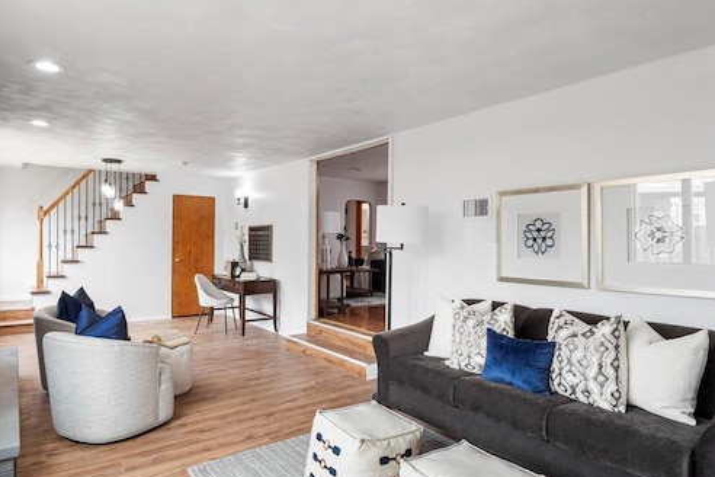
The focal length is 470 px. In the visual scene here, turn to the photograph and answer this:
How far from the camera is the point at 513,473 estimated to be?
209 cm

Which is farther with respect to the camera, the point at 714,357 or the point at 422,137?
the point at 422,137

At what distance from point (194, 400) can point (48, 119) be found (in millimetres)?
2908

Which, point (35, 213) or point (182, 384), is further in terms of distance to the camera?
point (35, 213)

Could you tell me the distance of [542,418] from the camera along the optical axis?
259cm

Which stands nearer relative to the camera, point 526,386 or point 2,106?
point 526,386

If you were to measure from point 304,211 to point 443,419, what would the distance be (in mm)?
3813

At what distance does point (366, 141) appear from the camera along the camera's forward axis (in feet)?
17.4

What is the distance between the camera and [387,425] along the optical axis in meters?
2.54

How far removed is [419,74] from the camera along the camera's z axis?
126 inches

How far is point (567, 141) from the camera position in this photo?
11.4ft

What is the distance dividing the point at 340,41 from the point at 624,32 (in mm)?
1503

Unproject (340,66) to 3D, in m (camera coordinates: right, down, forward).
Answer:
(-0.11, -1.09, 3.01)

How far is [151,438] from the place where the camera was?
3.16 metres

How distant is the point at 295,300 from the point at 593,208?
13.9 feet

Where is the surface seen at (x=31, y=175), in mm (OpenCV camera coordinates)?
(-5229, -1011, 7351)

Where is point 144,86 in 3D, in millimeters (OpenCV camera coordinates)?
(-1533, -1089, 3352)

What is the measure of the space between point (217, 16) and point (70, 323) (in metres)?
2.88

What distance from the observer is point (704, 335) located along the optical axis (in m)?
2.52

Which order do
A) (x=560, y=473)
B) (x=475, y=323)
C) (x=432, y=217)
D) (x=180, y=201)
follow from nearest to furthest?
(x=560, y=473) < (x=475, y=323) < (x=432, y=217) < (x=180, y=201)

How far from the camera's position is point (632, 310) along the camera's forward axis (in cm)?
311

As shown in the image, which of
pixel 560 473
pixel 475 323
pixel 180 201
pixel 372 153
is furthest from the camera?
pixel 180 201

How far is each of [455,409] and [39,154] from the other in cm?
605
